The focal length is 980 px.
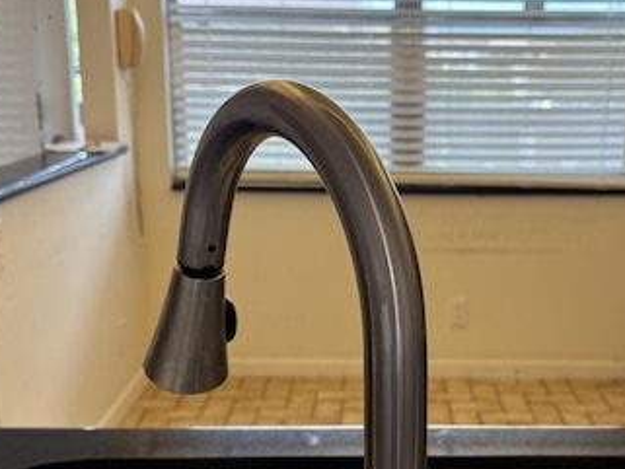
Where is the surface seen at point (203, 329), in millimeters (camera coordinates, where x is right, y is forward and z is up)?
(-72, 653, -63)

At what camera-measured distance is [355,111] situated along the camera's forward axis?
3918 mm

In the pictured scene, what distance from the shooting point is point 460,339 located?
157 inches

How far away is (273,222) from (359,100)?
0.59 meters

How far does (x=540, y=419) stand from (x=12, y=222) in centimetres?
197

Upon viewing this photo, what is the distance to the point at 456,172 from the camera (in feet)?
12.8

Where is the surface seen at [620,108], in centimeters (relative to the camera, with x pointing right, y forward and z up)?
(122, 381, 50)

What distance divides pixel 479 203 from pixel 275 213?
82 centimetres

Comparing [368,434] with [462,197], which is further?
[462,197]

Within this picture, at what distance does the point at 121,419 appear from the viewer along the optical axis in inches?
142

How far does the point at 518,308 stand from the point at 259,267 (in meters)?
1.07

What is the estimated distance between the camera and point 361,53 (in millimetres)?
3850

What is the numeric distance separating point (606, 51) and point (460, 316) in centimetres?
120

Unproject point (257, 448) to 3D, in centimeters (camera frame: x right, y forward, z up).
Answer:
(-6, 103, -23)

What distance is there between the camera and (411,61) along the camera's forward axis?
151 inches

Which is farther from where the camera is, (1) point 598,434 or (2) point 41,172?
(2) point 41,172

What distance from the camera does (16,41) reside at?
3.70m

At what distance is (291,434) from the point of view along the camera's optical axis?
107 centimetres

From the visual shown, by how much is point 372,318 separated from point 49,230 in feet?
8.10

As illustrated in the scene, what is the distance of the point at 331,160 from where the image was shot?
0.56m

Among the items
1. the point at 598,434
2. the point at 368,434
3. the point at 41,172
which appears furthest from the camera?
the point at 41,172

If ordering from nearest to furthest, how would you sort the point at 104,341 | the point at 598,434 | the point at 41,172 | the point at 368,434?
the point at 368,434
the point at 598,434
the point at 41,172
the point at 104,341

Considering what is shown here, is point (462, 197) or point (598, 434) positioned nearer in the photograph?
point (598, 434)
